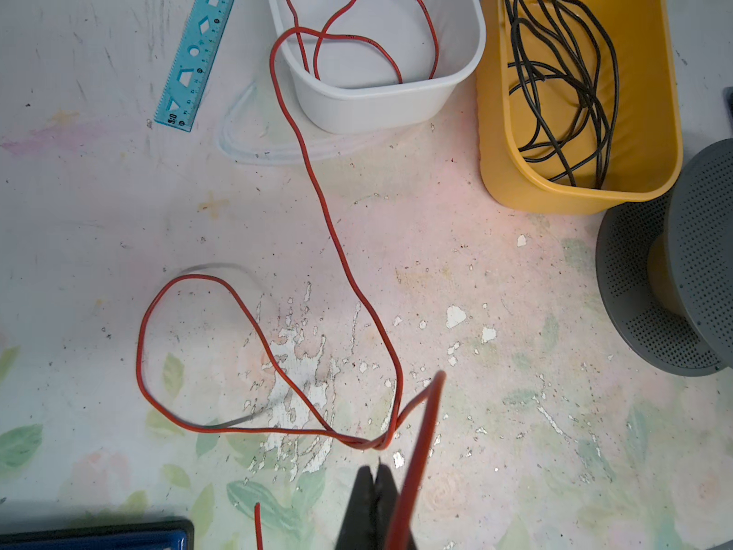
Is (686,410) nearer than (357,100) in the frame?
No

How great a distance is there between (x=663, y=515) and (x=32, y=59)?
679 millimetres

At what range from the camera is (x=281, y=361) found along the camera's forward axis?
0.835ft

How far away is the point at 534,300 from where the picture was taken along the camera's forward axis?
295 mm

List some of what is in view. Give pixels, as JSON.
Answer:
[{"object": "cable", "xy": [324, 210]}]

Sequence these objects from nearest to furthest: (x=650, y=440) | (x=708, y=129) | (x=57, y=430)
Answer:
(x=57, y=430), (x=650, y=440), (x=708, y=129)

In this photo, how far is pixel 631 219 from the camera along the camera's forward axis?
1.065 feet

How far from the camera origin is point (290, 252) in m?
0.27

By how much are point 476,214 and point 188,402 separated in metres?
0.30

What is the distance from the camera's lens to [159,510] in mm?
222

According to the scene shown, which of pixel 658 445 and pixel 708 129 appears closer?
pixel 658 445

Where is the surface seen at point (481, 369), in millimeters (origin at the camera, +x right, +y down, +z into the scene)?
(105, 82, 275)

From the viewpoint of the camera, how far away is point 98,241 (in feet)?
0.84

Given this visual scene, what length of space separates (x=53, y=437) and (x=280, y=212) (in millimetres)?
232

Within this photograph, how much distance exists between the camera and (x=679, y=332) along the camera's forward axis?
308 millimetres

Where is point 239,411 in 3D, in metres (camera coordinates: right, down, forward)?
(-0.102, 0.103, 0.243)

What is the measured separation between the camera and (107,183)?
265mm

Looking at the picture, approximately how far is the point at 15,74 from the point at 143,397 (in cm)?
27.1
